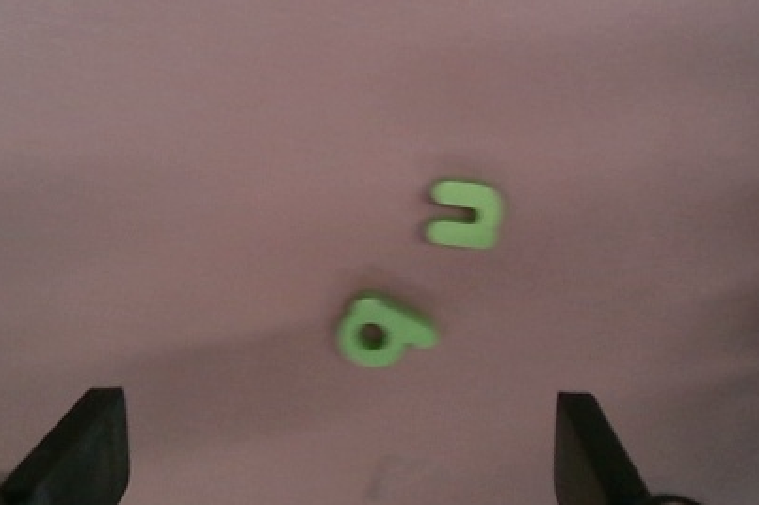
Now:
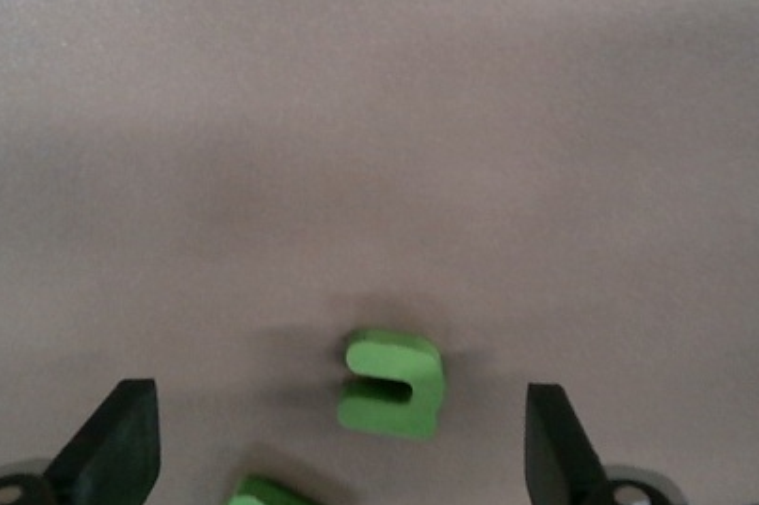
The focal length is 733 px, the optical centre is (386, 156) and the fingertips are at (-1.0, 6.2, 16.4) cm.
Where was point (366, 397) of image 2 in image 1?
[446, 220]
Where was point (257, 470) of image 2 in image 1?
[367, 285]
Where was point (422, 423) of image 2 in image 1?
[488, 237]
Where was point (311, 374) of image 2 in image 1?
[404, 211]
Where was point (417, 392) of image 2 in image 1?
[483, 216]
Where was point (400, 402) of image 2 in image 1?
[471, 222]
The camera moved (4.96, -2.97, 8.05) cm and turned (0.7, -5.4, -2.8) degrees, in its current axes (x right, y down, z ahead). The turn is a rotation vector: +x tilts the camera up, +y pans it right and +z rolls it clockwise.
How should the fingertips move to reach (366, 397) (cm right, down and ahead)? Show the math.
Same point in image 1: (446, 220)
Lens distortion: small
With the camera's turn undone = (446, 220) rotated by (-0.7, 5.4, 2.8) degrees = (513, 234)
Disparity in y = 234 - 397 = -163 px
Pixels from centre = 234 - 156 = 78 px
Depth = (focal length * move down - pixels from centre * move ahead) / disparity = (733 * (-2.97) - 78 * 8.05) / (-163) = (-2177.01 - 627.9) / (-163) = -2804.91 / (-163) = 17.2 cm
Right of the camera = (x - centre x) * depth / focal length = (366 - 386) * 17.2 / 733 = -0.5 cm
Down from the camera = (y - centre y) * depth / focal length = (397 - 156) * 17.2 / 733 = 5.7 cm
Offset = (right, down, depth) - fingertips = (-0.5, 5.7, 17.2) - (-1.0, 6.2, 16.4) = (0.5, -0.5, 0.8) cm
Between the fingers? maybe
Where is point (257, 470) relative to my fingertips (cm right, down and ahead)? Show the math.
Same point in image 1: (367, 285)
Lens distortion: small
With the camera's turn undone = (367, 285) rotated by (-0.7, 5.4, 2.8) degrees = (430, 295)
Disparity in y = 295 - 470 = -175 px
Pixels from centre = 295 - 156 = 139 px
Depth = (focal length * move down - pixels from centre * move ahead) / disparity = (733 * (-2.97) - 139 * 8.05) / (-175) = (-2177.01 - 1118.95) / (-175) = -3295.96 / (-175) = 18.8 cm
Right of the camera = (x - centre x) * depth / focal length = (257 - 386) * 18.8 / 733 = -3.3 cm
Down from the camera = (y - centre y) * depth / focal length = (470 - 156) * 18.8 / 733 = 8.1 cm
Offset = (right, down, depth) - fingertips = (-3.3, 8.1, 18.8) - (-1.0, 6.2, 16.4) = (-2.3, 1.9, 2.4) cm
Between the fingers? no
